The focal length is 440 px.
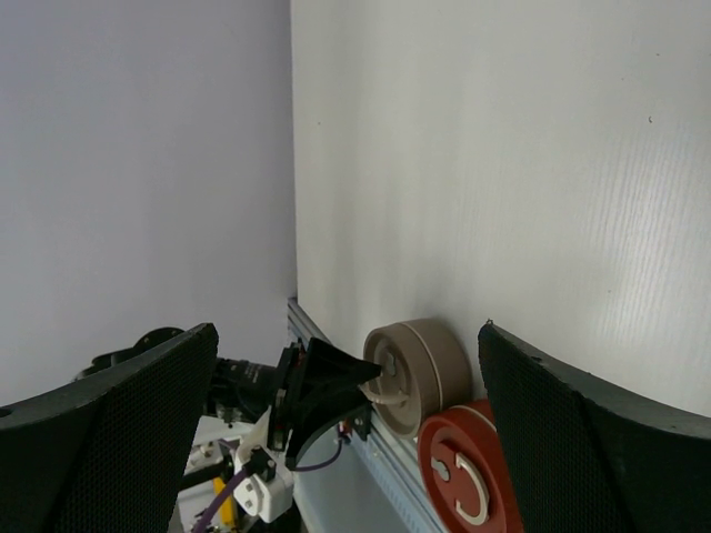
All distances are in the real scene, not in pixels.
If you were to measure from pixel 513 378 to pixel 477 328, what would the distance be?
0.980 feet

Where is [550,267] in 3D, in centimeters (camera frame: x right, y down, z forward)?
(14.4, -0.2, 32.0)

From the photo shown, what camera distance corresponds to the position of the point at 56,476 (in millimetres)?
69

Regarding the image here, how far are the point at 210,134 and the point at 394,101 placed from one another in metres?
0.45

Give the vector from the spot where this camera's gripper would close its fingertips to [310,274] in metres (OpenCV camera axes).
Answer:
(-0.081, -0.012, 0.677)

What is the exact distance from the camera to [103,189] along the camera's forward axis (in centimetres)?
75.6

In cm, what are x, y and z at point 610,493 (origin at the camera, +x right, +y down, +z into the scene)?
(4.4, 3.8, 7.4)

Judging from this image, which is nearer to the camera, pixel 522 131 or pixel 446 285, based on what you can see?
pixel 522 131

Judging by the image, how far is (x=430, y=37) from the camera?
409 millimetres

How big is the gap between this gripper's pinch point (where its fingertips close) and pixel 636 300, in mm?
211

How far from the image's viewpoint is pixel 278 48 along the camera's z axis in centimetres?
80.4

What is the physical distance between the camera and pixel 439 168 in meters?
0.42

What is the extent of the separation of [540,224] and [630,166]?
0.08 metres

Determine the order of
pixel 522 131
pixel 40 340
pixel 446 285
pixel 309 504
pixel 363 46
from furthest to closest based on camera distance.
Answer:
1. pixel 309 504
2. pixel 40 340
3. pixel 363 46
4. pixel 446 285
5. pixel 522 131

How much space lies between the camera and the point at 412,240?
48.6 cm

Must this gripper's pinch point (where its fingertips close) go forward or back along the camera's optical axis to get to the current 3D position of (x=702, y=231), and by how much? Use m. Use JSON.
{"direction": "forward", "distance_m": 0.079}

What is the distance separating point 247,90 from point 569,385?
2.744ft

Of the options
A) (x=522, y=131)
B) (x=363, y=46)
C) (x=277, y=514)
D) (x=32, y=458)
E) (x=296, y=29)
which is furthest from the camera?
(x=296, y=29)

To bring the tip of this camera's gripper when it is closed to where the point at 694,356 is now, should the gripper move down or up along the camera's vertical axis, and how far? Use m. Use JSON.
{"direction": "down", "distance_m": 0.028}

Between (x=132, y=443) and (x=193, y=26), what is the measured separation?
81.9cm

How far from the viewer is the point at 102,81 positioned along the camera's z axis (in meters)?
0.70

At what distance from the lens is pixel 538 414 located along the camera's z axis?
0.10 m

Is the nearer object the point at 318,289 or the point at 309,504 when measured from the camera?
the point at 318,289

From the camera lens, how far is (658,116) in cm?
24.0

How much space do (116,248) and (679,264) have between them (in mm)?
834

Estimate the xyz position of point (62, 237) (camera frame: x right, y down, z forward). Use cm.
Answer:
(-51.1, -5.8, 75.2)
